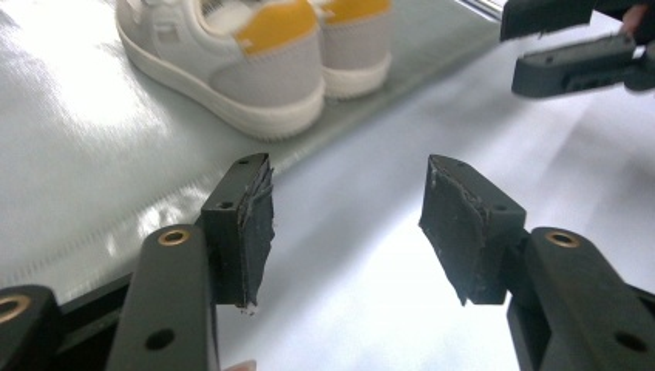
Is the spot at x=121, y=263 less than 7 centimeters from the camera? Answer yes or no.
no
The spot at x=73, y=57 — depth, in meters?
0.212 meters
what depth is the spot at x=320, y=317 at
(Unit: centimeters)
14.3 centimeters
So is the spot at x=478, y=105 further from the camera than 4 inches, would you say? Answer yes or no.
yes
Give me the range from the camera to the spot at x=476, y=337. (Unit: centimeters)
14.7 centimeters
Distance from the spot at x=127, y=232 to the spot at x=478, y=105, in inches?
9.4 inches
